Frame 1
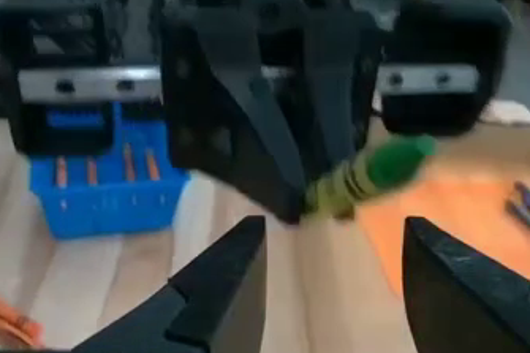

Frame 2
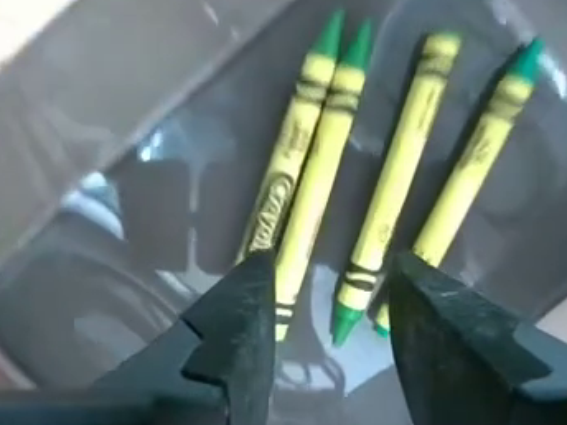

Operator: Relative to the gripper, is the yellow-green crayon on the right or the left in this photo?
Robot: Right.
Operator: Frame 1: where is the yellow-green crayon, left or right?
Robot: Right.
